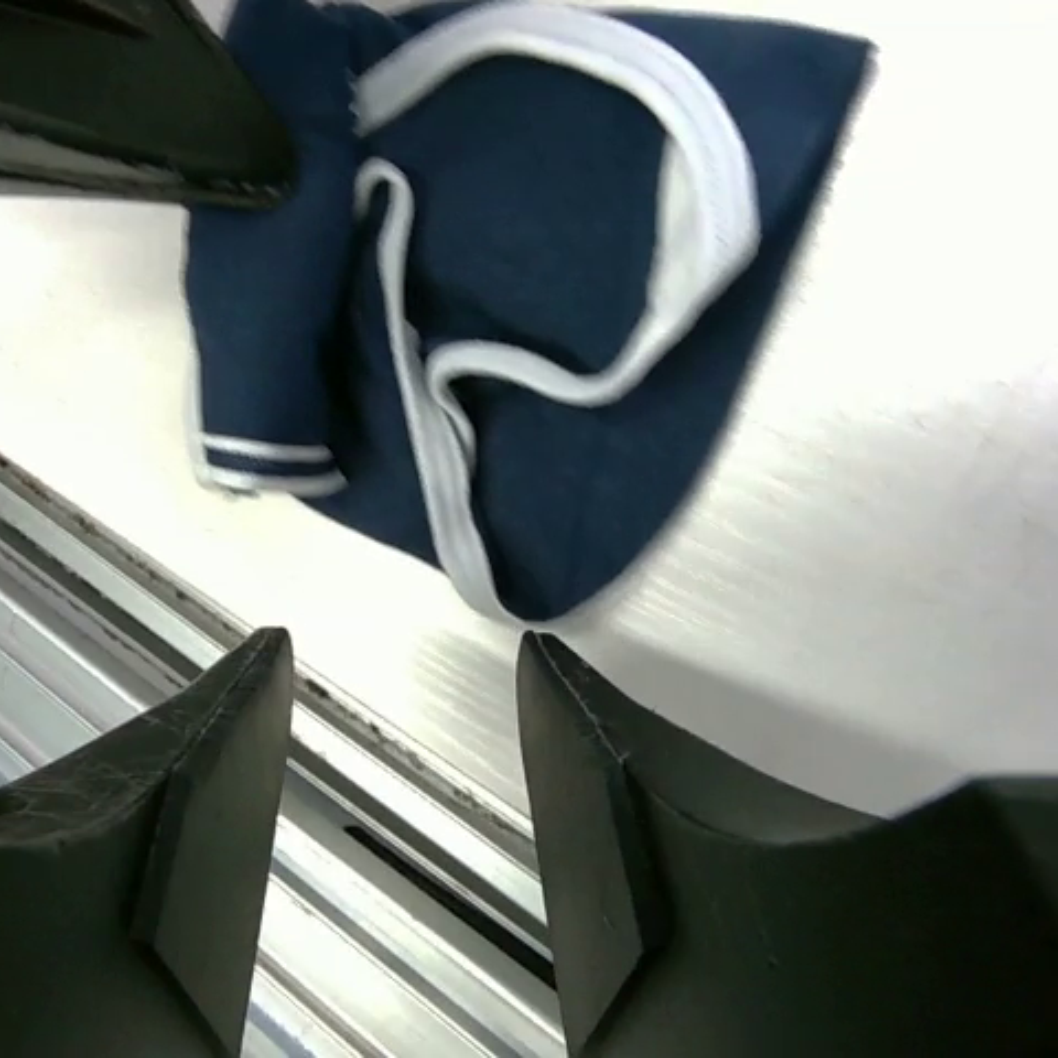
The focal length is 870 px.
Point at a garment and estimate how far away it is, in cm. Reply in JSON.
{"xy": [481, 347], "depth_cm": 16.3}
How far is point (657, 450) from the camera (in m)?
0.158
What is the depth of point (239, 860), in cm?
10.3
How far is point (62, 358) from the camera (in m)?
0.235
